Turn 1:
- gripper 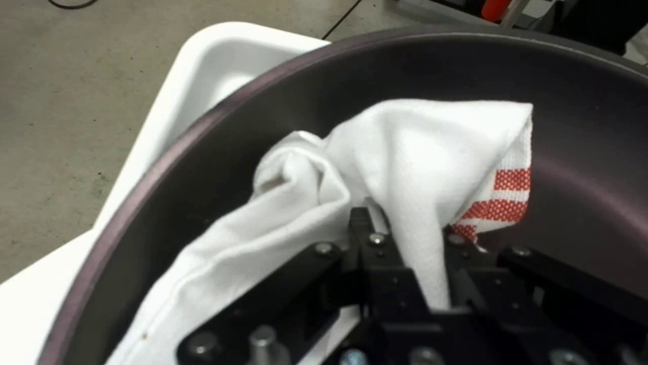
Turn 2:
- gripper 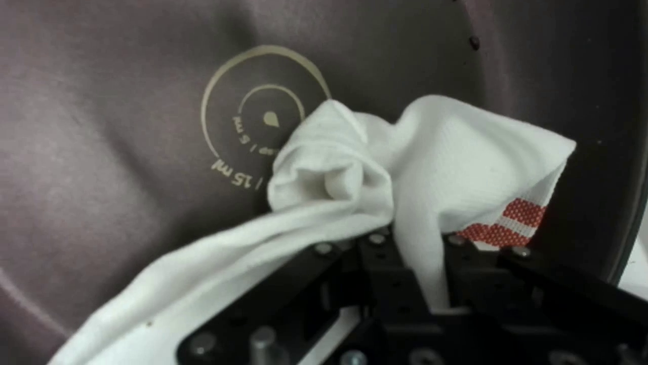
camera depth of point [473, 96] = 191 mm
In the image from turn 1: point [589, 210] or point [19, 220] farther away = point [19, 220]
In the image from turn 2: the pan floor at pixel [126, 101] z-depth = 147 mm
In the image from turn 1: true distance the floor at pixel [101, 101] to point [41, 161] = 231 mm
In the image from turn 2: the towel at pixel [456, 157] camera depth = 143 mm
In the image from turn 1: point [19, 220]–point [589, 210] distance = 1172 mm
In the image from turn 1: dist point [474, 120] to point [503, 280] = 71 mm
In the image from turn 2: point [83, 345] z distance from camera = 132 mm
